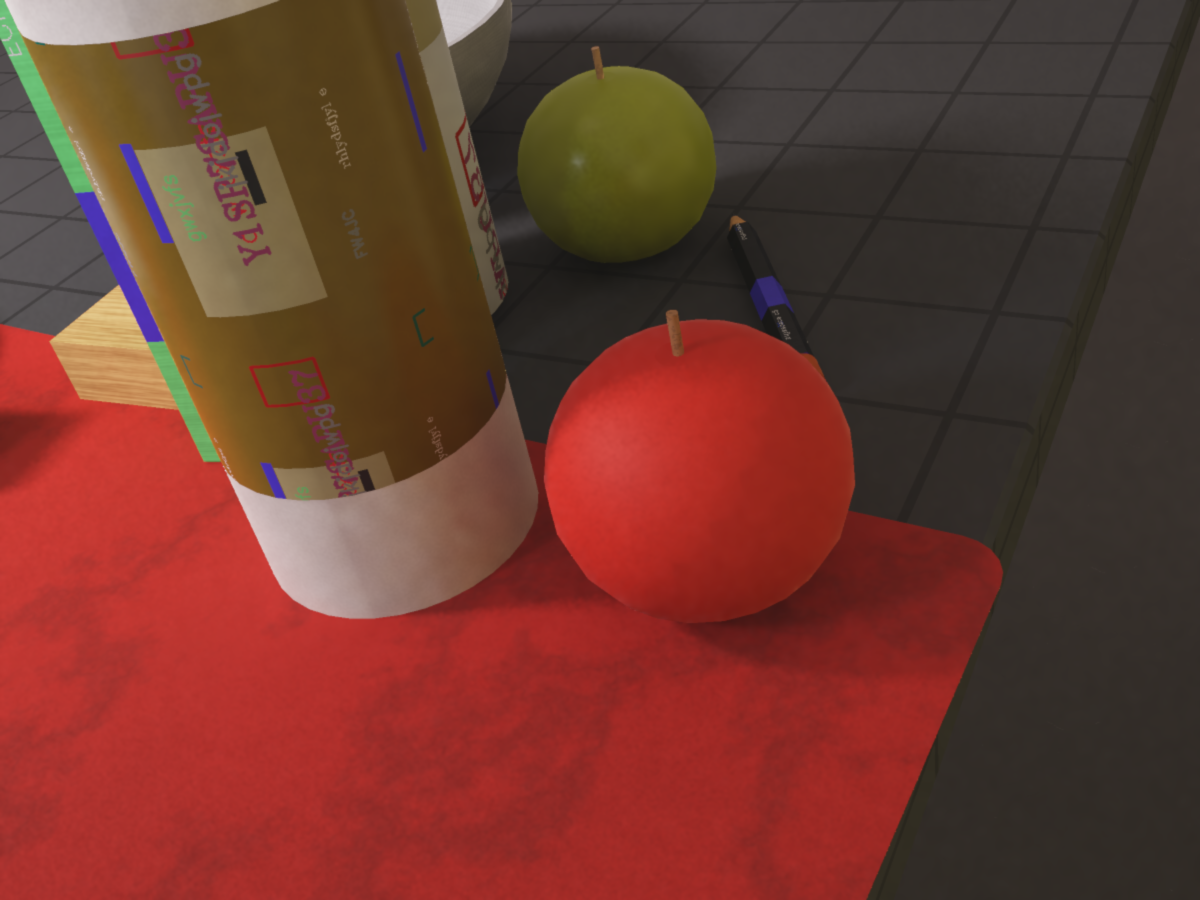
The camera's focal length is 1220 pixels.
Input: How far does the point at <501, 221> sit from the point at <663, 233>, in mm? Roughly is fine.
Output: Around 93 mm
Input: Measure how much further back the point at <663, 233> is relative to the point at <379, 438>. [mm] Roughly is fine.
Output: Around 129 mm
Input: depth from camera for the pencil at <766, 289>
[mm] Roughly is fine.
Output: Around 383 mm
Input: The point at <218, 88> or the point at <429, 61>, which one's closer?
Output: The point at <218, 88>
Input: Give the depth of the point at <675, 426> relative to the camera. [mm] Roughly is fine.
Output: Around 250 mm
